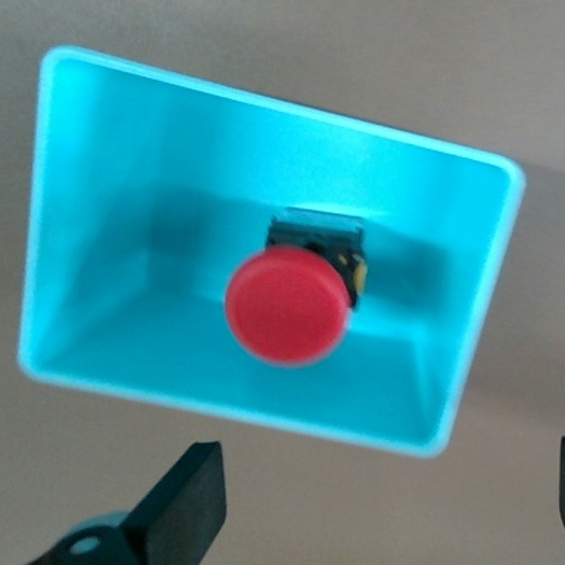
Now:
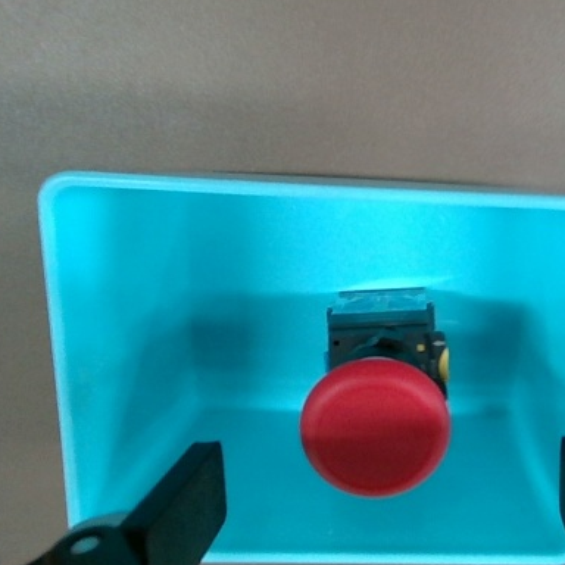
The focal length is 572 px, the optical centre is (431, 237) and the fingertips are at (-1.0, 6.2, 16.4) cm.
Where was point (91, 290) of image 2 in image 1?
[73, 153]
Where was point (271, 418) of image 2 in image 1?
[208, 305]
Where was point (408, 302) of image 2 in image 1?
[343, 224]
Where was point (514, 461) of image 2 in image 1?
[406, 375]
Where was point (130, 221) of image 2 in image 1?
[117, 103]
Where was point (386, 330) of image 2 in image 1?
[316, 237]
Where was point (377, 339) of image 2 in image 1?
[306, 241]
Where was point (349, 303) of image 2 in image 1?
[292, 216]
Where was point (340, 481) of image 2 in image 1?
[249, 343]
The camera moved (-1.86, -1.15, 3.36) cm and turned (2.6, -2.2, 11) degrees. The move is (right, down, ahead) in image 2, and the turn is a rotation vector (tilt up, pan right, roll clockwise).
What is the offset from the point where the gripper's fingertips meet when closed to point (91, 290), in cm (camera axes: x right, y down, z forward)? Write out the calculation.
Match in image 1: (73, 153)
Lens distortion: small
With the camera's turn undone = (73, 153) rotated by (-2.6, 2.2, -11) degrees = (97, 247)
Disparity in y = 247 - 290 = -43 px
Pixels from centre = 247 - 237 = 10 px
Depth = (focal length * move down - pixels from centre * move ahead) / disparity = (572 * (-1.15) - 10 * 3.36) / (-43) = (-657.8 - 33.6) / (-43) = -691.4 / (-43) = 16.1 cm
Right of the camera = (x - centre x) * depth / focal length = (91 - 431) * 16.1 / 572 = -9.6 cm
Down from the camera = (y - centre y) * depth / focal length = (290 - 237) * 16.1 / 572 = 1.5 cm
From the fingertips = (right, down, depth) - fingertips = (-9.6, 1.5, 16.1) - (-1.0, 6.2, 16.4) = (-8.6, -4.7, -0.3) cm
Between the fingers? no
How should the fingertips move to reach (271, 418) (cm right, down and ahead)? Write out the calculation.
Match in image 1: (208, 305)
Lens distortion: small
With the camera's turn undone = (208, 305) rotated by (-2.6, 2.2, -11) degrees = (250, 369)
Disparity in y = 369 - 418 = -49 px
Pixels from centre = 369 - 237 = 132 px
Depth = (focal length * move down - pixels from centre * move ahead) / disparity = (572 * (-1.15) - 132 * 3.36) / (-49) = (-657.8 - 443.52) / (-49) = -1101.32 / (-49) = 22.5 cm
Right of the camera = (x - centre x) * depth / focal length = (271 - 431) * 22.5 / 572 = -6.3 cm
Down from the camera = (y - centre y) * depth / focal length = (418 - 237) * 22.5 / 572 = 7.1 cm
From the fingertips = (right, down, depth) - fingertips = (-6.3, 7.1, 22.5) - (-1.0, 6.2, 16.4) = (-5.3, 0.9, 6.1) cm
Between the fingers? no
